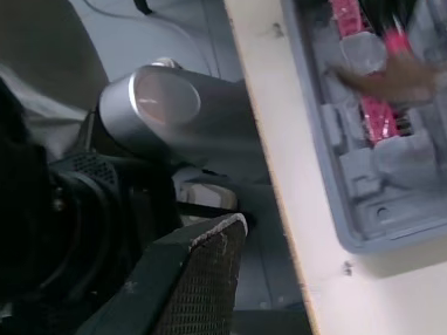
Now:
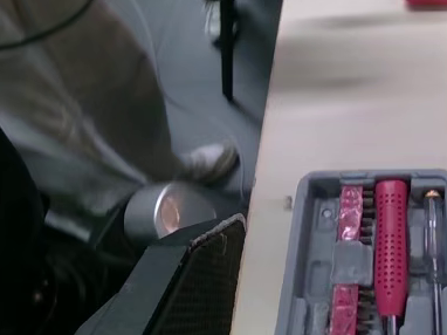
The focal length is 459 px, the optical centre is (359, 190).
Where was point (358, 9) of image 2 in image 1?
out of view
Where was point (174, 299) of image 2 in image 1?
on the gripper
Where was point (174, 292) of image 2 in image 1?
on the gripper
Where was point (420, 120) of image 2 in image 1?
out of view
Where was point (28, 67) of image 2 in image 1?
out of view
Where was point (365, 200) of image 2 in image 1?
out of view
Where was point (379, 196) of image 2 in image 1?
out of view
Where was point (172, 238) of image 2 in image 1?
on the gripper
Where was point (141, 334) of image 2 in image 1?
on the gripper
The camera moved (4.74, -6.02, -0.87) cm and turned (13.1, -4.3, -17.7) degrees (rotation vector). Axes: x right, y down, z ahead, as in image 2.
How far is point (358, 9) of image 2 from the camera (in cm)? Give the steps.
Same point in image 1: out of view, so can't triangulate
Depth by eye ≈ 47.1 cm
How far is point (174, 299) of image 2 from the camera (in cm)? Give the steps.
Same point in image 1: it moves with the camera, so can't triangulate
Depth by eye ≈ 6.5 cm
